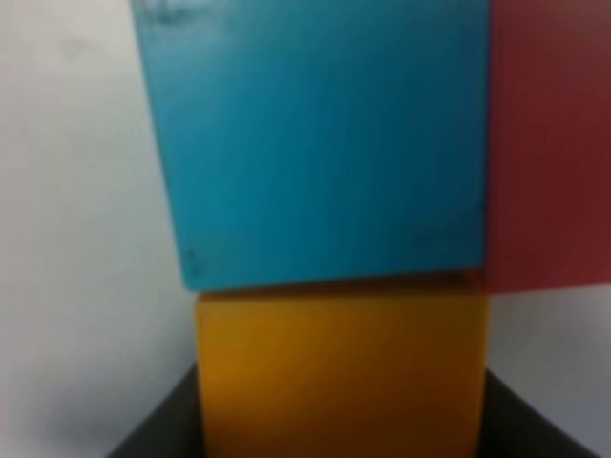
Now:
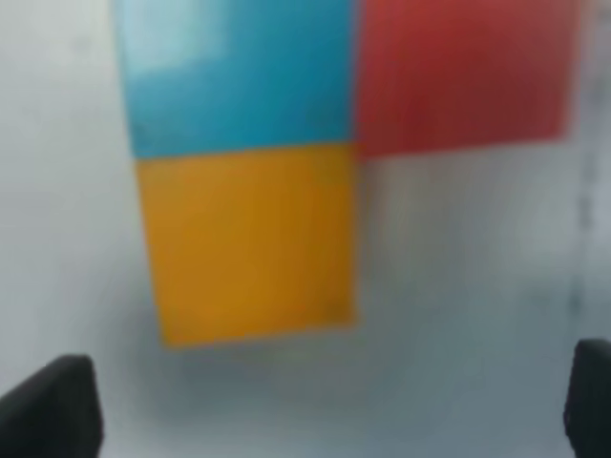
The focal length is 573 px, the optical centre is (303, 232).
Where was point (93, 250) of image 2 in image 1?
[124, 322]
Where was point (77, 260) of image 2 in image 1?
[104, 334]
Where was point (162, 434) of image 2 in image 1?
out of view
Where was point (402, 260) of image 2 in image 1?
[514, 358]
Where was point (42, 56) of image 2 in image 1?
[74, 77]
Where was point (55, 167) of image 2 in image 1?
[84, 218]
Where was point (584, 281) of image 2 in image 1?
out of view
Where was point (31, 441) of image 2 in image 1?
on the gripper
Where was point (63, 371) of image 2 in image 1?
on the gripper
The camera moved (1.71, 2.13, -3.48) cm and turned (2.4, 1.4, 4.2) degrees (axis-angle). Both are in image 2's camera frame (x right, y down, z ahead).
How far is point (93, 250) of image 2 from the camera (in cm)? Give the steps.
In image 1: (124, 322)
Lens distortion: small
Without the rotation = (124, 322) rotated by (-2.4, -1.4, -4.2) degrees = (115, 361)
Disparity in y = 361 - 250 = 111 px
Pixels from centre = 361 - 232 = 129 px
Depth = (focal length * move down - pixels from centre * move ahead) / disparity = (573 * 2.13 - 129 * (-3.48)) / 111 = (1220.49 - (-448.92)) / 111 = 1669.41 / 111 = 15.0 cm
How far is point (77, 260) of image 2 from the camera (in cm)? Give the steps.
In image 1: (104, 334)
Lens distortion: small
Without the rotation = (104, 334) rotated by (-2.4, -1.4, -4.2) degrees = (95, 375)
Disparity in y = 375 - 260 = 115 px
Pixels from centre = 375 - 232 = 143 px
Depth = (focal length * move down - pixels from centre * move ahead) / disparity = (573 * 2.13 - 143 * (-3.48)) / 115 = (1220.49 - (-497.64)) / 115 = 1718.13 / 115 = 14.9 cm
